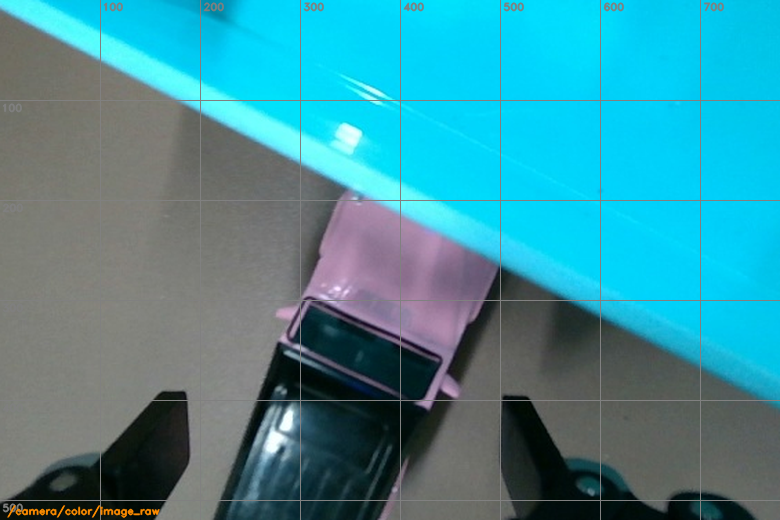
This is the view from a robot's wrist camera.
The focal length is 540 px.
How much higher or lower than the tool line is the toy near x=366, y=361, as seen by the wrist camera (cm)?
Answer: 2.1 up
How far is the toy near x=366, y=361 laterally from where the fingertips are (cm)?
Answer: 0.6 right
